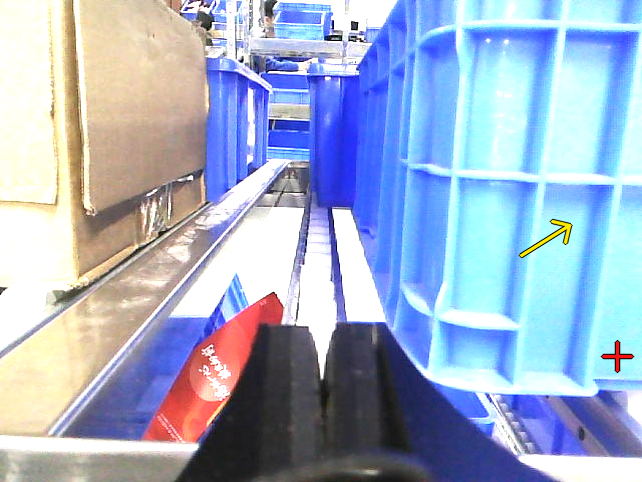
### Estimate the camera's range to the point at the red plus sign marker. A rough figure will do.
20cm

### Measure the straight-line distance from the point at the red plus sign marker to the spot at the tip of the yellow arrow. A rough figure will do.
6cm

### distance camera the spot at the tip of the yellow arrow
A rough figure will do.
18cm

